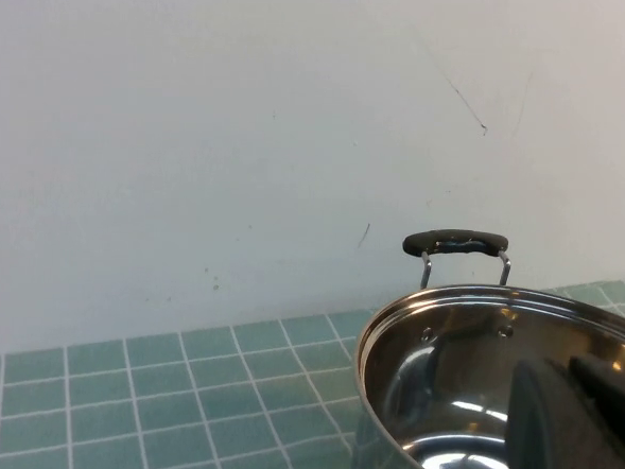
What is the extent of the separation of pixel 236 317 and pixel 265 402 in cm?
11.9

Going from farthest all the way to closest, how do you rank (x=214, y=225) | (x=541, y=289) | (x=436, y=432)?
(x=541, y=289)
(x=214, y=225)
(x=436, y=432)

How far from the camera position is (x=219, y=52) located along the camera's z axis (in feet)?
1.68

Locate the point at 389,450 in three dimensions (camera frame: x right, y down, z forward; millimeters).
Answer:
(38, 107, 317)

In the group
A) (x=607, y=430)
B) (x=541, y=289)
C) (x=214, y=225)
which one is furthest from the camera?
(x=541, y=289)

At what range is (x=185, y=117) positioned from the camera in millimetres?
524

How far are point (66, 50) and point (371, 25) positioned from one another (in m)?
0.24

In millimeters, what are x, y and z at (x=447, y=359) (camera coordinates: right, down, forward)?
(100, 93, 475)

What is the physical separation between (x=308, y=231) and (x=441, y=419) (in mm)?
218

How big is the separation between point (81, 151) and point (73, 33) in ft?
0.29

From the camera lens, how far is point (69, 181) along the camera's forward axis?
0.52m

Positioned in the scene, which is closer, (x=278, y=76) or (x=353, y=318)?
(x=278, y=76)

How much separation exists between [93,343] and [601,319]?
418 mm

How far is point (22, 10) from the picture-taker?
456mm

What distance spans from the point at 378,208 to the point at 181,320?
0.22 m

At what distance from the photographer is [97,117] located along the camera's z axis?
1.645 feet

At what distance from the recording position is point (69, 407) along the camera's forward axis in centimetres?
49.8

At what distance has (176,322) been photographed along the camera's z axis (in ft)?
1.97

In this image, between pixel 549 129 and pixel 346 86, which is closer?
pixel 346 86

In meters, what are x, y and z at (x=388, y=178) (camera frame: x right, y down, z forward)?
(0.074, -0.054, 0.620)

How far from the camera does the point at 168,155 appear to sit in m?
0.53

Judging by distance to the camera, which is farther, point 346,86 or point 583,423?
point 346,86

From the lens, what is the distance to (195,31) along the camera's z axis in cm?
50.0
